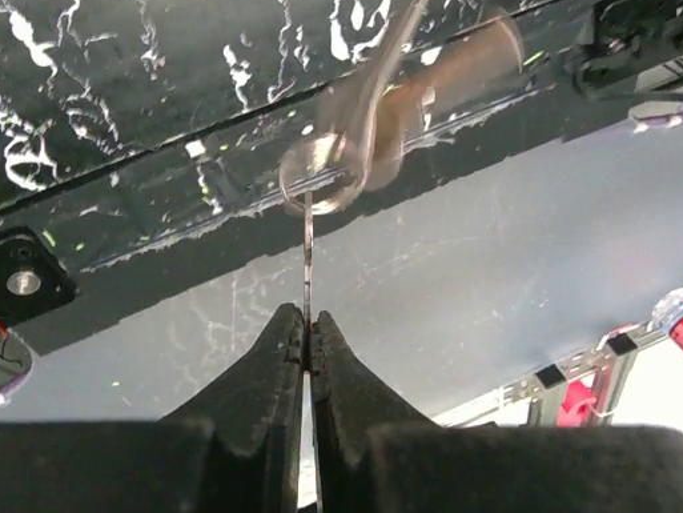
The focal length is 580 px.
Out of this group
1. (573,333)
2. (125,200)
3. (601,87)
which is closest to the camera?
(125,200)

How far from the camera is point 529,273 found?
600 millimetres

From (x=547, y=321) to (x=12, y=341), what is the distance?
55.4 cm

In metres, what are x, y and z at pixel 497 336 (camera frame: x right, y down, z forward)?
(0.176, 0.090, 0.665)

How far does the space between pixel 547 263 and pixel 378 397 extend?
55.7 centimetres

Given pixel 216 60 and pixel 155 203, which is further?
pixel 155 203

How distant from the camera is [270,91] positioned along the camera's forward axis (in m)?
0.352

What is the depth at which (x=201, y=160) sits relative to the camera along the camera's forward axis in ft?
1.216

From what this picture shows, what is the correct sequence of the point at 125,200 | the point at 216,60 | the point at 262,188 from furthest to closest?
the point at 262,188, the point at 125,200, the point at 216,60

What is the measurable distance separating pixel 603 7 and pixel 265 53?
0.241 meters

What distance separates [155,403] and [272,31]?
35.0 cm

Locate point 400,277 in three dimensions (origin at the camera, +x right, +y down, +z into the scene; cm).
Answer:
(5.2, 1.9, 52.5)

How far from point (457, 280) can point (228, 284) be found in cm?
22.8

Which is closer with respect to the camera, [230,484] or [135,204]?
[230,484]

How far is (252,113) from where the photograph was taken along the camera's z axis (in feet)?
1.199

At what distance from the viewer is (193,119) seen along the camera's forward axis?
0.345m

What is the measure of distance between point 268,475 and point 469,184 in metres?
0.449

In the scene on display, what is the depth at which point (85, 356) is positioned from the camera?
1.466 feet

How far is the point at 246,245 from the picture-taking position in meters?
0.430

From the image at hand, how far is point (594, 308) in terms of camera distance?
27.83 inches

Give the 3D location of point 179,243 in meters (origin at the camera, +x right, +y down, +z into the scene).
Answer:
(-0.116, -0.010, 0.404)

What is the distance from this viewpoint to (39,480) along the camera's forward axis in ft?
0.100

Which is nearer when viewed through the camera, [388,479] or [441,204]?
[388,479]
